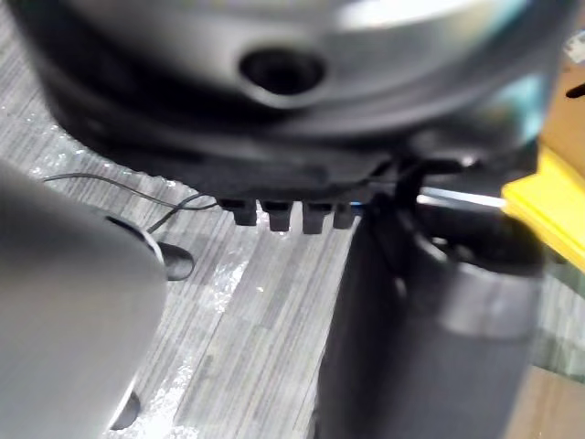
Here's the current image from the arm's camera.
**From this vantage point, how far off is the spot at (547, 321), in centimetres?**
88.9cm

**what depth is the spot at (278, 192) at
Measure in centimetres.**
6.7cm

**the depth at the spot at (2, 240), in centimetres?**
6.5cm

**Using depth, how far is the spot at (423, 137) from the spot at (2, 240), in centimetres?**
9.9cm

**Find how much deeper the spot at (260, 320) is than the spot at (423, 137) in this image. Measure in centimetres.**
62.4cm

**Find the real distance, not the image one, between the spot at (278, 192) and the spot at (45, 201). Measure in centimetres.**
9.7cm

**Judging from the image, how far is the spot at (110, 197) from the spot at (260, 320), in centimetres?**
42.8cm

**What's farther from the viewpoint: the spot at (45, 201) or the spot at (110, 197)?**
The spot at (110, 197)

